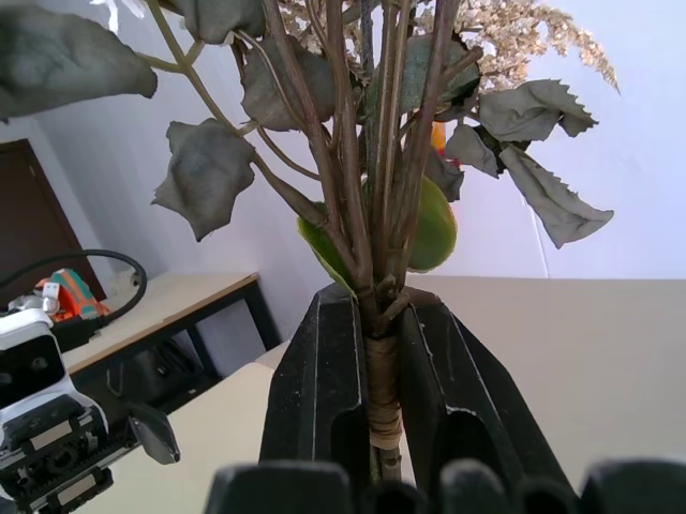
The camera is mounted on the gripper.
Checking: how far is the surface at 58,358 from my camera right now?
About 0.239 m
What's the spatial distance between the surface at 58,358 and the surface at 325,119?
About 0.235 m
how far away is the surface at 84,463 from the camera in this shot
About 0.236 m
how far the surface at 393,75 from the surface at 84,403
About 0.255 m
Give the depth of the surface at 84,403 relative to the camera.
About 0.242 m
